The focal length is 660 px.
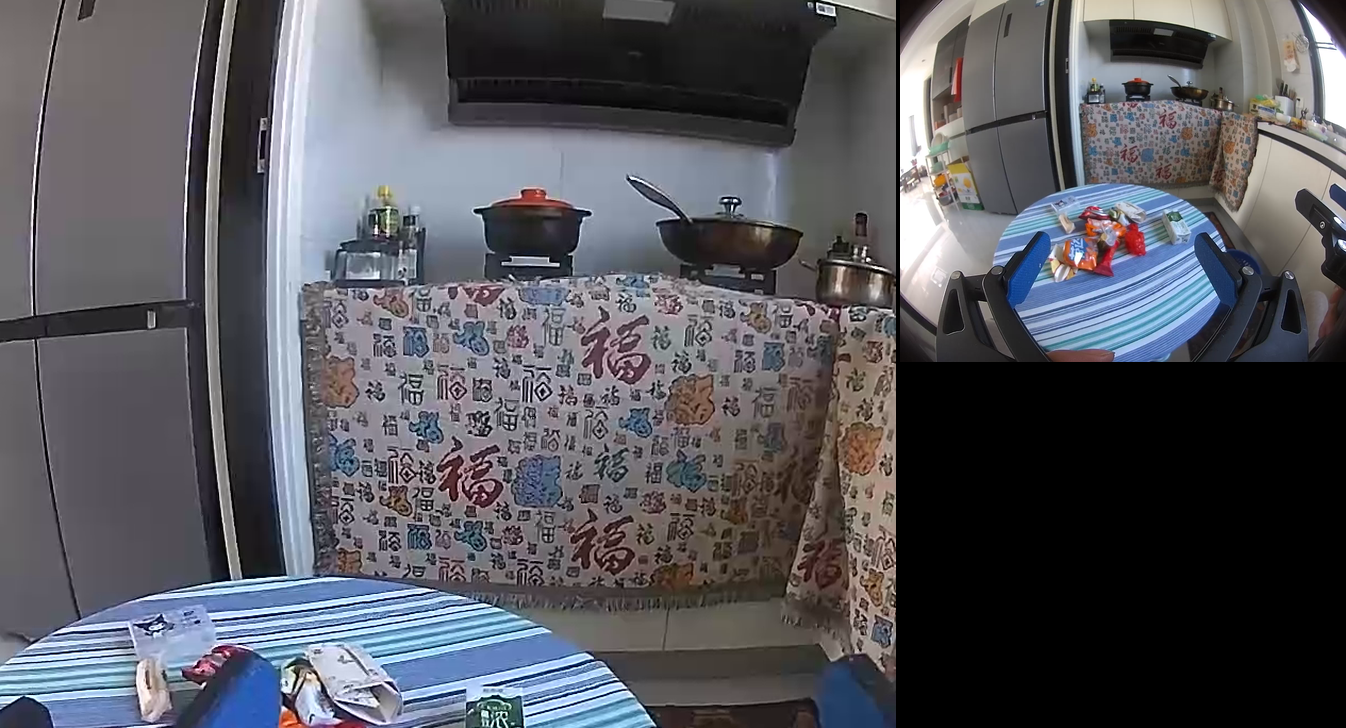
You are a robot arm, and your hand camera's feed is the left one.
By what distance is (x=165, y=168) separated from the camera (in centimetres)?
101.0

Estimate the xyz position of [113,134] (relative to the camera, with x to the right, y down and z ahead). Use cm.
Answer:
(-60.2, -42.3, 101.0)

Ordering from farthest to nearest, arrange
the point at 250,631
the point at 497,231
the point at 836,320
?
the point at 497,231, the point at 836,320, the point at 250,631

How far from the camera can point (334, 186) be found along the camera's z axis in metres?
1.210

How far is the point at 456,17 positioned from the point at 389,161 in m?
0.381

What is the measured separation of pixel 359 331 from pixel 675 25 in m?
0.998

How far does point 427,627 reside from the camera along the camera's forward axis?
646 mm

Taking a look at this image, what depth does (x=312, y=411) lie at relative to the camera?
1.108m

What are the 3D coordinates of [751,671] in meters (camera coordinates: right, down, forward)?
(0.601, 0.611, 1.107)

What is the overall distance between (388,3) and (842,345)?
115.2 centimetres

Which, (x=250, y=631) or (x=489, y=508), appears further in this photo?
(x=489, y=508)

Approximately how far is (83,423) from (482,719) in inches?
39.71

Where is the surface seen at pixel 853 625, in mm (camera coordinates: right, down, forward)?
(665, 421, 868)

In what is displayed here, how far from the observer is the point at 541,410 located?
1065mm

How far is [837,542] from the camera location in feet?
3.226

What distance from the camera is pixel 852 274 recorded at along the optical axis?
3.321ft

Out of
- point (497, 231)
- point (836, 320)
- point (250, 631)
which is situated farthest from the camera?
point (497, 231)

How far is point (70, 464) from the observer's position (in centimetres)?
112.7

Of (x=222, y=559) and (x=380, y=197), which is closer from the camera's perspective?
(x=222, y=559)

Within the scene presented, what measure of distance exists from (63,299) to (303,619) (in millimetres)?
819

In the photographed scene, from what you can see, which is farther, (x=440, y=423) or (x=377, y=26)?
(x=377, y=26)

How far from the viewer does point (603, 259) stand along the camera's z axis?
1.510m

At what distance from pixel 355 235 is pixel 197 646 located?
1.002 meters
